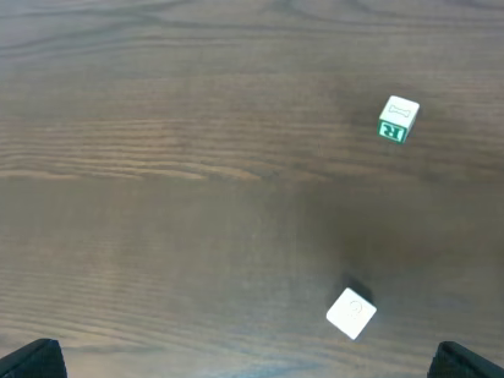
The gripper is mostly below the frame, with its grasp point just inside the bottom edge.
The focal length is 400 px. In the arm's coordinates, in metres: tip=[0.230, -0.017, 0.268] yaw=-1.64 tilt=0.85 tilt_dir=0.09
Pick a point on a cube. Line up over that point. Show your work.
Cube: at (399, 115)
Going straight down, the gripper lands at: (294, 375)
Gap right in the picture: about 0.112 m
Gap up in the picture: about 0.236 m
Picture right, in the arm's axes = (cos(yaw), sin(yaw)) = (cos(-1.64), sin(-1.64)) = (-0.069, -0.998)
Picture up, in the arm's axes = (-sin(yaw), cos(yaw)) = (0.998, -0.069)
Move = gap right * picture right + gap up * picture up = 0.112 * (-0.069, -0.998) + 0.236 * (0.998, -0.069) = (0.228, -0.128) m
New position = tip + move = (0.230, -0.017) + (0.228, -0.128) = (0.458, -0.145) m
Distance to move = sqrt(0.228^2 + (-0.128)^2) = 0.261 m
Lined up before the move (within 0.02 m)? 0.261 >= 0.02, so no
